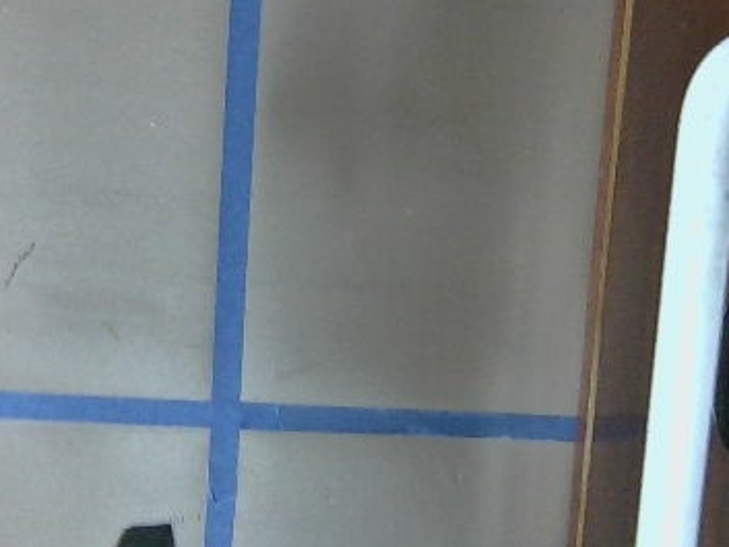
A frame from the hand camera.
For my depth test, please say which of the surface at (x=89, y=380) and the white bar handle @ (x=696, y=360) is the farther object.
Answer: surface at (x=89, y=380)
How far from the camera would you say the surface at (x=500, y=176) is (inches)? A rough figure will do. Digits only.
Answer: 13
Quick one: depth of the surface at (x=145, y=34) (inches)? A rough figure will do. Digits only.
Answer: 12
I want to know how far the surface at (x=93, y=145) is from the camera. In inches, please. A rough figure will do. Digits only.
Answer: 12
